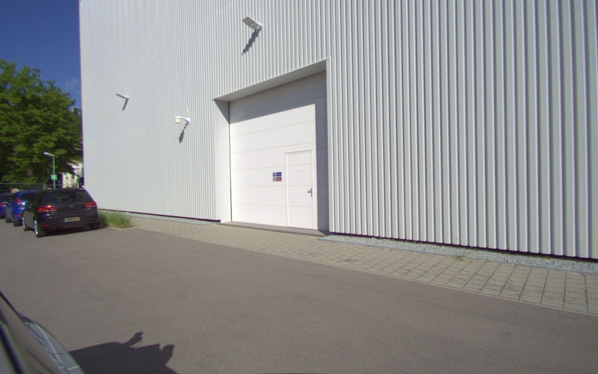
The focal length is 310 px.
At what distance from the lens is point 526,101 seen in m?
5.08

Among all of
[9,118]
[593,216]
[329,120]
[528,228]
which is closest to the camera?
[593,216]

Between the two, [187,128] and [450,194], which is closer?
[450,194]

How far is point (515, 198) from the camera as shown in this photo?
17.1ft

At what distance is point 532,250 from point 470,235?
912mm

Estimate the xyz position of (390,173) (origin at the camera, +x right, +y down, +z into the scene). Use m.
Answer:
(2.07, -0.27, 6.68)

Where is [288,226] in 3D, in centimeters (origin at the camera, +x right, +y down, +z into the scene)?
(-17, 122, 959)

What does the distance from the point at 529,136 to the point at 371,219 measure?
3.24 m

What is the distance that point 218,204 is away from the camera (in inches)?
440

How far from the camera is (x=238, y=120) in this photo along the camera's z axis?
11196 millimetres

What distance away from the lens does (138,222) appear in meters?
13.0

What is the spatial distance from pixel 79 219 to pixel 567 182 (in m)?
12.4

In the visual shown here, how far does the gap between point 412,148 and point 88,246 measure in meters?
8.32

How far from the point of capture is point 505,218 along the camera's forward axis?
17.5 ft

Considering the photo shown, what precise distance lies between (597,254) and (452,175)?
2.28 meters

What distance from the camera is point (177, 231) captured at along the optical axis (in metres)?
9.95

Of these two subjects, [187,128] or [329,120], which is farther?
[187,128]

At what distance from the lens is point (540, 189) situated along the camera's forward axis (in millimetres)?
4985

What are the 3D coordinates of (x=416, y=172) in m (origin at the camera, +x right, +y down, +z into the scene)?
(2.48, -0.27, 6.29)

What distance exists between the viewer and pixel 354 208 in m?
7.29

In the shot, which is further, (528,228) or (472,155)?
(472,155)

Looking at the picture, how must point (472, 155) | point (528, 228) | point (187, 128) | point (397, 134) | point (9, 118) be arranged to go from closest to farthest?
1. point (528, 228)
2. point (472, 155)
3. point (397, 134)
4. point (187, 128)
5. point (9, 118)

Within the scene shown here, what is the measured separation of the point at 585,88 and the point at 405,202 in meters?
3.25
